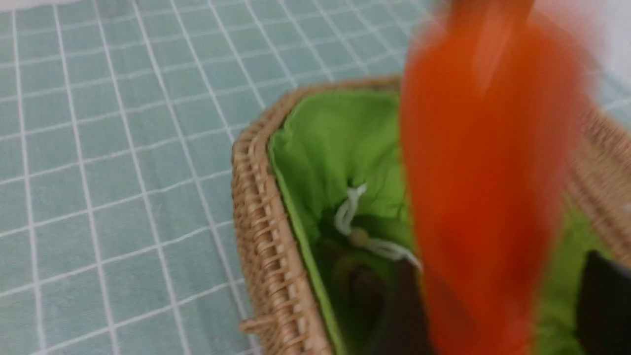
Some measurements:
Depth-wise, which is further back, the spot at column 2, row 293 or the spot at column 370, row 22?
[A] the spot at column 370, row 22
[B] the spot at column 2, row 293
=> A
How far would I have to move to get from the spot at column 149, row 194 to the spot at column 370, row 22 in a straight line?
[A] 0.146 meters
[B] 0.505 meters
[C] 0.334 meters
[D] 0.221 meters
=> C
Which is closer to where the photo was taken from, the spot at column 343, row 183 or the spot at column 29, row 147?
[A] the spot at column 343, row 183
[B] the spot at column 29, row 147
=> A
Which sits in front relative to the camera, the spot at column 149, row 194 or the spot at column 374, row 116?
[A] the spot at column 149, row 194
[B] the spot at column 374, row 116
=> B
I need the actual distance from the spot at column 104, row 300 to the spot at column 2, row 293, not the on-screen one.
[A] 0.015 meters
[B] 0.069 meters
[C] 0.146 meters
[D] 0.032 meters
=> B
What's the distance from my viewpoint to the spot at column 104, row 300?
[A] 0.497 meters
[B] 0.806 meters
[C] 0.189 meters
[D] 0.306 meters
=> D
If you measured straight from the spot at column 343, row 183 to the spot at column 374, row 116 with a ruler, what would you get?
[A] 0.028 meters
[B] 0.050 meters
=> B
